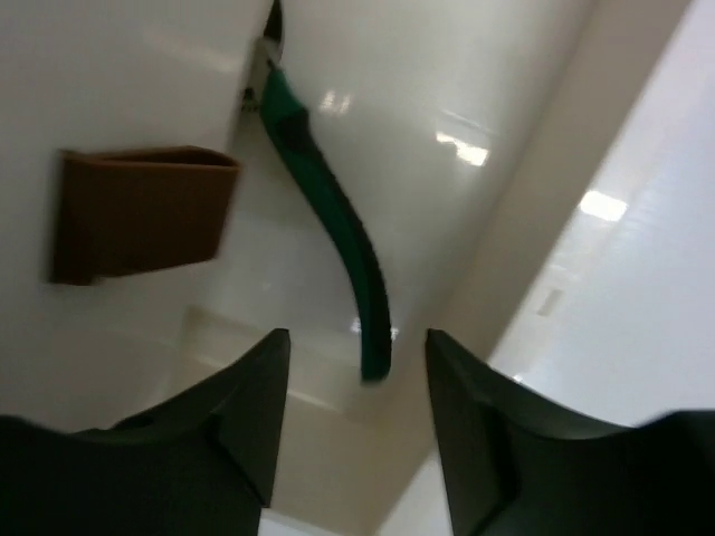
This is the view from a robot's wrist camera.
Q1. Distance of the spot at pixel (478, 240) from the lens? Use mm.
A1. 195

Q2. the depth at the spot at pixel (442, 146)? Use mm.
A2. 182

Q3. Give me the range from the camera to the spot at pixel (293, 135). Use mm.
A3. 165

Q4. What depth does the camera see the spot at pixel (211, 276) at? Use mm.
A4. 207

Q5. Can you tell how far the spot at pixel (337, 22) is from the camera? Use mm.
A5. 169

